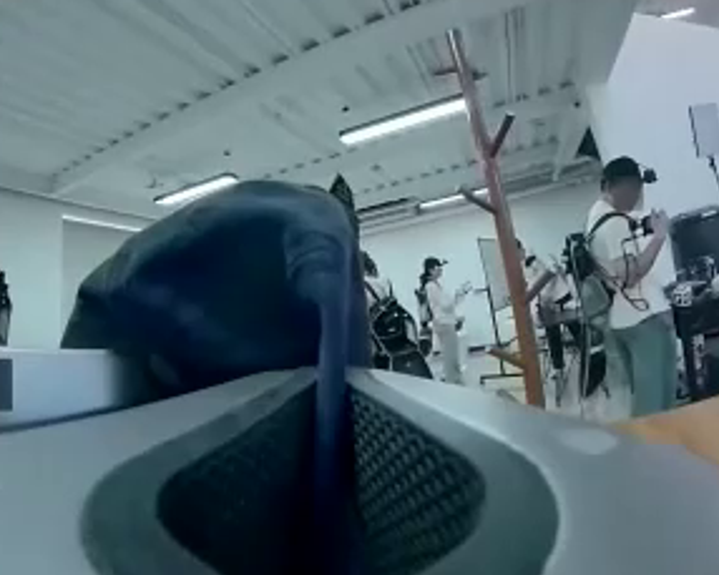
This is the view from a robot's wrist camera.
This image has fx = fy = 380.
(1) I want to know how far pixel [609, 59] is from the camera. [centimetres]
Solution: 244.0 cm.
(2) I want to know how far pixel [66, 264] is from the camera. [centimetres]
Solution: 401.7 cm.
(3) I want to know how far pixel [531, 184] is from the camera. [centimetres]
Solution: 555.2 cm.
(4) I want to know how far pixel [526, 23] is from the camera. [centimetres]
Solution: 226.8 cm.
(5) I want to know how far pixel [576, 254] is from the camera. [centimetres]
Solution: 194.1 cm.
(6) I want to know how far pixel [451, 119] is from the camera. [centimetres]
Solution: 374.0 cm.
